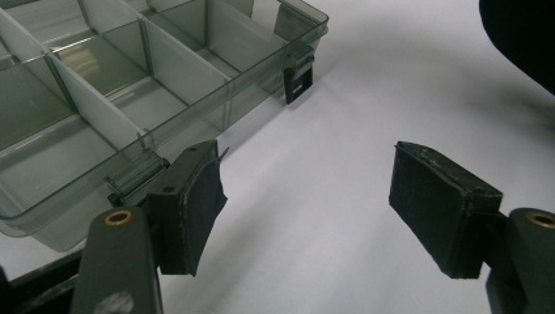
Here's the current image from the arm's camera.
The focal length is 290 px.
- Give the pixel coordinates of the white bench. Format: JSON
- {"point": [365, 84]}
